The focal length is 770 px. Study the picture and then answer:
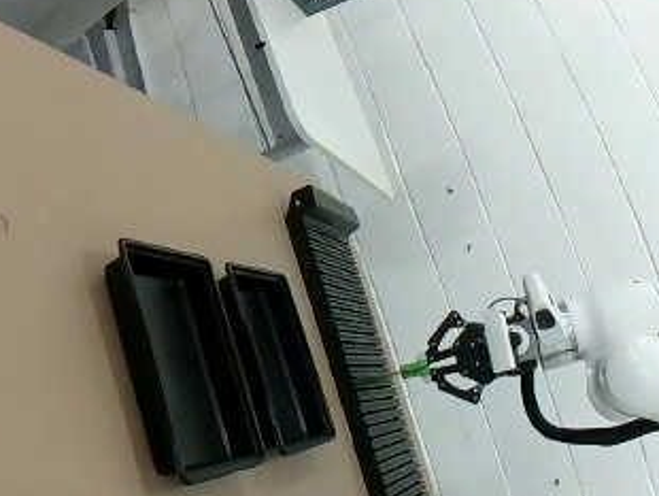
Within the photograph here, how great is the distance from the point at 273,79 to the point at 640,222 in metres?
1.099

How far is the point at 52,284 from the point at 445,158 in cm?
175.4

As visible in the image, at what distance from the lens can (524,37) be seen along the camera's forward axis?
83.05 inches

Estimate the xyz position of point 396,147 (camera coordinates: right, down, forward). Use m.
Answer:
(0.196, -0.292, 2.225)

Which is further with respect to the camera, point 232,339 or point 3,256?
point 232,339

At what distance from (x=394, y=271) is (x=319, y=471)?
4.617ft

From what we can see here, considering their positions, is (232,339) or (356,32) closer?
(232,339)

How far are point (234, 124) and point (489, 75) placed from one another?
83.8cm

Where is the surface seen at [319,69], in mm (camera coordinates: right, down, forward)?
(-17, -375, 1582)

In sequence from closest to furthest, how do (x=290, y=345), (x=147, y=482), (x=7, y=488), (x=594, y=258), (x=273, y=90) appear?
(x=7, y=488)
(x=147, y=482)
(x=290, y=345)
(x=273, y=90)
(x=594, y=258)

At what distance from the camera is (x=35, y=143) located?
0.551 metres

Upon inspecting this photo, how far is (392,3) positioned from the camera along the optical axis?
7.510 ft

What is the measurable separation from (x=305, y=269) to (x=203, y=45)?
5.974ft

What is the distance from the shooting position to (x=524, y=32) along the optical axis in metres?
2.112

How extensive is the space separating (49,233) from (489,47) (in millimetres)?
1841

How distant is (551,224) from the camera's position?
2.011 metres

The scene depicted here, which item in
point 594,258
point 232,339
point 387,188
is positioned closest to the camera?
point 232,339

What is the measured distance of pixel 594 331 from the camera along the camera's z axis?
90.6cm

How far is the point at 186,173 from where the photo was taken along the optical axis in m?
0.773

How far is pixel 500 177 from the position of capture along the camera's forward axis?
2.087m

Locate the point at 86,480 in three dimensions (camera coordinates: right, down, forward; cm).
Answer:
(-15.6, 14.8, 45.9)

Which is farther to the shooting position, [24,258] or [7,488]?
[24,258]

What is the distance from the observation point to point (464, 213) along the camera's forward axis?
211.4 cm
